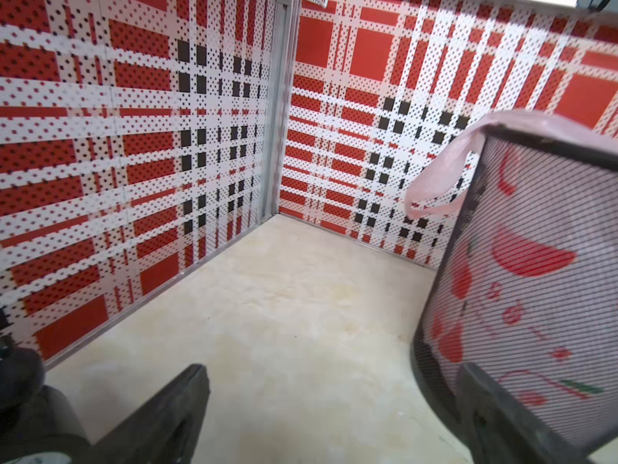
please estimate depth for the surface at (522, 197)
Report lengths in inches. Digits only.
7.0

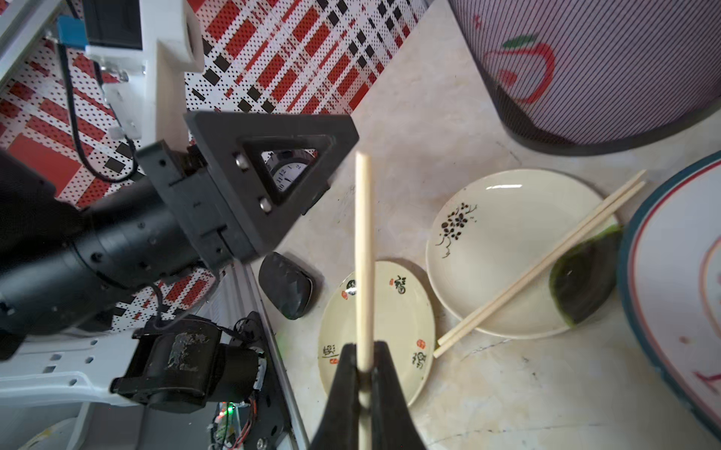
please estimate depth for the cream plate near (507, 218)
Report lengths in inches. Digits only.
10.0

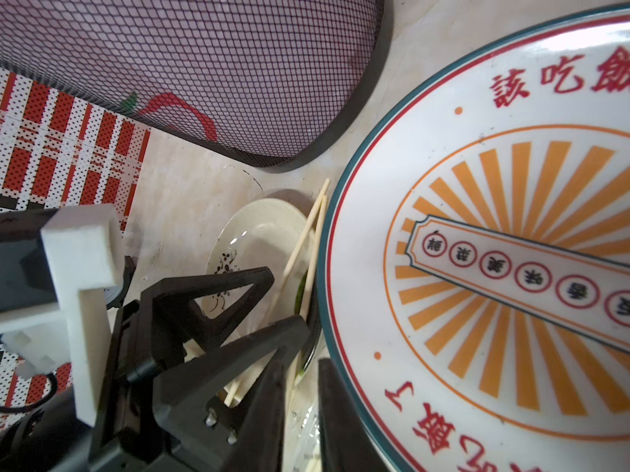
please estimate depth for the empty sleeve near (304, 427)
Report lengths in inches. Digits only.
7.3

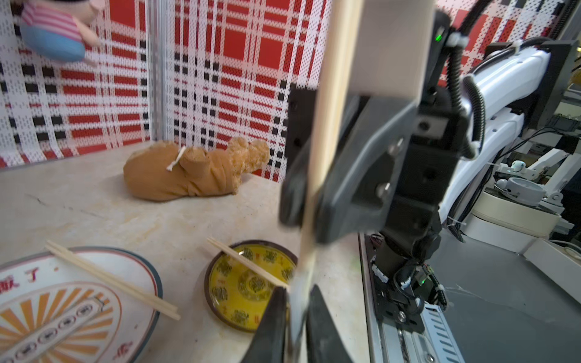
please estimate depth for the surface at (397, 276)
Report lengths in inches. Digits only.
13.7

